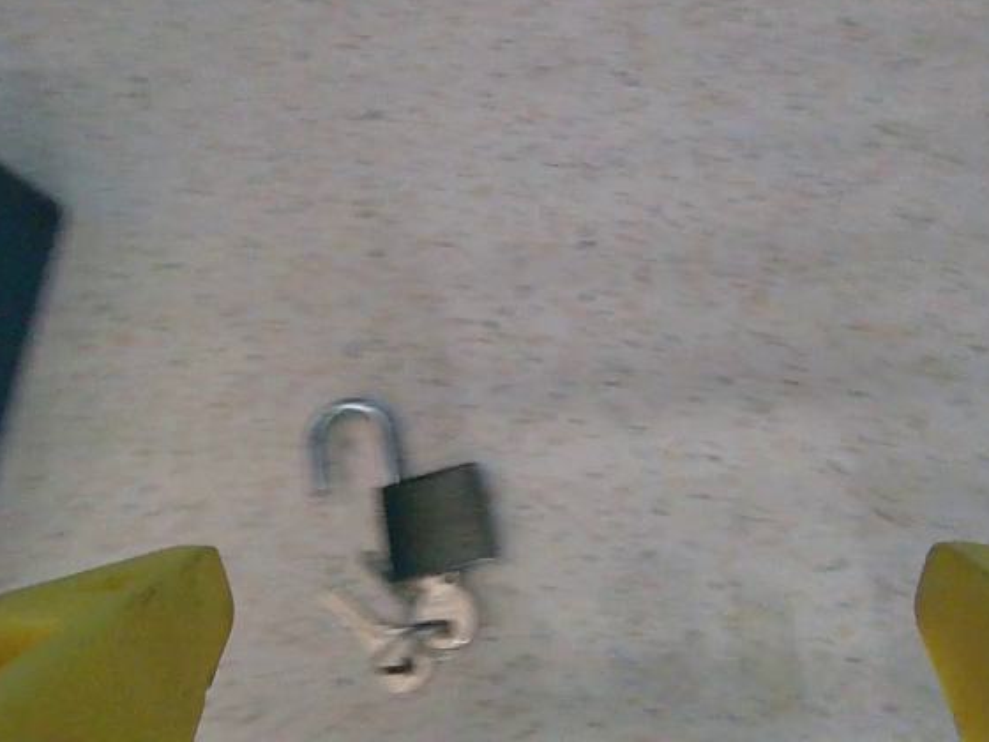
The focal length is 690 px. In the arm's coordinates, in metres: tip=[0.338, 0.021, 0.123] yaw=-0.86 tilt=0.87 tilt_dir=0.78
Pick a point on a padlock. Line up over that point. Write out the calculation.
Padlock: pixel (438, 516)
Spot straight below the gripper: (608, 605)
Offset right in the image ~ -0.048 m
Offset up in the image ~ 0.024 m
Image right, in the arm's axes = (cos(yaw), sin(yaw)) = (cos(-0.86), sin(-0.86)) = (0.652, -0.758)
Image up, in the arm's axes = (-sin(yaw), cos(yaw)) = (0.758, 0.652)
Move = offset right * image right + offset up * image up = -0.048 * (0.652, -0.758) + 0.024 * (0.758, 0.652) = (-0.013, 0.052) m
Goal = tip + move = (0.338, 0.021) + (-0.013, 0.052) = (0.325, 0.073) m
Length of the move = sqrt((-0.013)**2 + 0.052**2) = 0.054 m
Lined up before the move (within 0.02 m)? 0.054 >= 0.02, so no
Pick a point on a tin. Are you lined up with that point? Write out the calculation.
Tin: pixel (15, 292)
Spot straight below the gripper: (608, 605)
Offset right in the image ~ -0.206 m
Offset up in the image ~ 0.104 m
Image right, in the arm's axes = (cos(yaw), sin(yaw)) = (cos(-0.86), sin(-0.86)) = (0.652, -0.758)
Image up, in the arm's axes = (-sin(yaw), cos(yaw)) = (0.758, 0.652)
Move = offset right * image right + offset up * image up = -0.206 * (0.652, -0.758) + 0.104 * (0.758, 0.652) = (-0.055, 0.224) m
Goal = tip + move = (0.338, 0.021) + (-0.055, 0.224) = (0.283, 0.245) m
Length of the move = sqrt((-0.055)**2 + 0.224**2) = 0.231 m
Lined up (within 0.02 m)? 0.231 >= 0.02, so no
